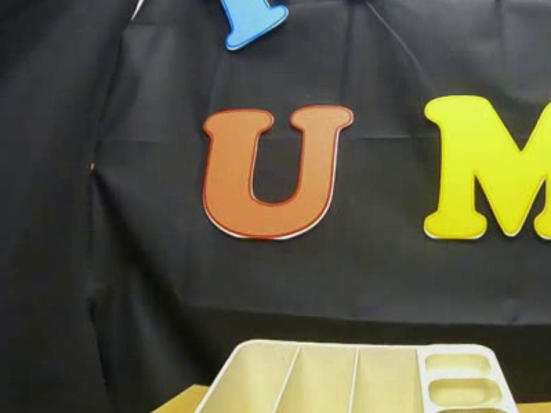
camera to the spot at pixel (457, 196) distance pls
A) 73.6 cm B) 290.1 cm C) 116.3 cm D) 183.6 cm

A

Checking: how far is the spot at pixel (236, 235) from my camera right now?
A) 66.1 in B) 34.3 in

B

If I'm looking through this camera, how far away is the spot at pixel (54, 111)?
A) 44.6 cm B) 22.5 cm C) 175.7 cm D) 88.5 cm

D

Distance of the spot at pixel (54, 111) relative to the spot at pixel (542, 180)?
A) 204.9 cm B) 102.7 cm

B

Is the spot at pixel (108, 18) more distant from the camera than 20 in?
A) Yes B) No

A

